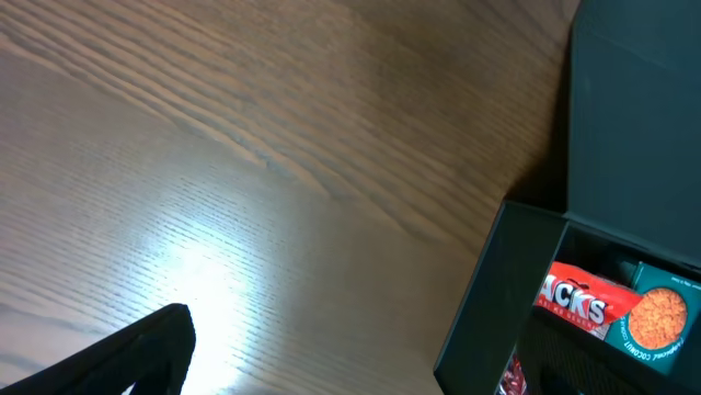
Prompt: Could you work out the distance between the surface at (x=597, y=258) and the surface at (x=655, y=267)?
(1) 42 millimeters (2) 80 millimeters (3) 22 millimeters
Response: 1

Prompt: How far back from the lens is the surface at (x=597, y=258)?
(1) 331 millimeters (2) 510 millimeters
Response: 1

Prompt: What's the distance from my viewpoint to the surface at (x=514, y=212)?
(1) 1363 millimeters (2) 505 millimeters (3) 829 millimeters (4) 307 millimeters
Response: 4

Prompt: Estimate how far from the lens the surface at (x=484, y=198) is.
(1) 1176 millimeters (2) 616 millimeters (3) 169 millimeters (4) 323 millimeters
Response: 4

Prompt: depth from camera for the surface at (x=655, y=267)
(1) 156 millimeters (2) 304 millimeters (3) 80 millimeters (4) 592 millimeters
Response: 2

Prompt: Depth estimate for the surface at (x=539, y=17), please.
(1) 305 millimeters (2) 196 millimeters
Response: 1

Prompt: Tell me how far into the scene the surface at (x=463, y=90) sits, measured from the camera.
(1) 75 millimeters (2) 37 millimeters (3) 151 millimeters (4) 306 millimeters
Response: 4

